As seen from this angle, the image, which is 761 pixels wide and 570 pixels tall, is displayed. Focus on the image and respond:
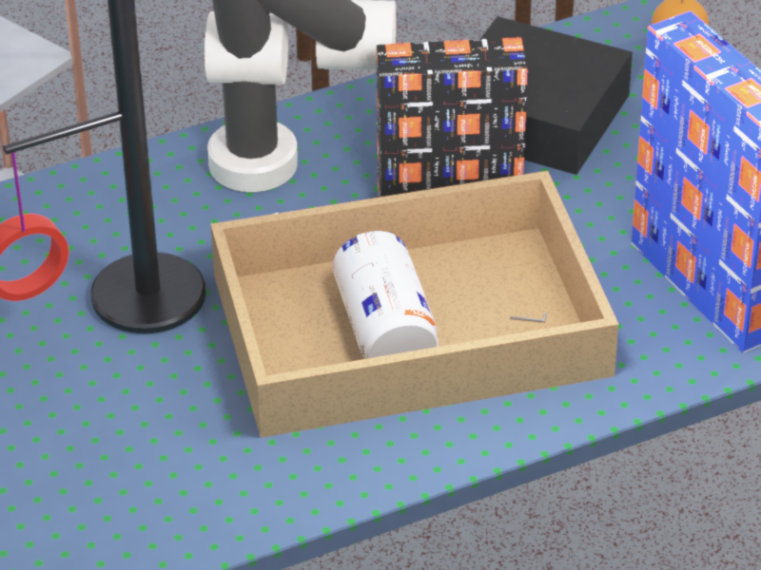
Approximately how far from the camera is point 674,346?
8.682 feet

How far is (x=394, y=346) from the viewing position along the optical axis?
2.570 meters

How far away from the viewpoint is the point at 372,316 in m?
2.570

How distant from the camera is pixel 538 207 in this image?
2.769 meters

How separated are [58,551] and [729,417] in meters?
1.454

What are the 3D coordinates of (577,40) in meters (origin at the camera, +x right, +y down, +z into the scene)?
(0.235, -0.291, 2.951)

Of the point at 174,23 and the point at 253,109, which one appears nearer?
the point at 253,109

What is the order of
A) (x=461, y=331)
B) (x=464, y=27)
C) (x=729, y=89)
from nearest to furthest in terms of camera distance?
(x=729, y=89), (x=461, y=331), (x=464, y=27)

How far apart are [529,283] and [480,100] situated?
0.683ft

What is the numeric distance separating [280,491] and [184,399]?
17.0 cm

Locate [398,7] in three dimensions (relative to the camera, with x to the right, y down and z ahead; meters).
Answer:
(0.031, -0.495, 4.412)

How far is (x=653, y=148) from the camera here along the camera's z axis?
8.707ft

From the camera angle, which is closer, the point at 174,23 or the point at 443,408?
the point at 443,408

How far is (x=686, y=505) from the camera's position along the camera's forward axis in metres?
3.496

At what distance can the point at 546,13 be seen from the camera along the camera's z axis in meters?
4.393

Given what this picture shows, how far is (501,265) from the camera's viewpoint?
8.997ft

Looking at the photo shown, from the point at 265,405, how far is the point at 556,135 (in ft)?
1.767
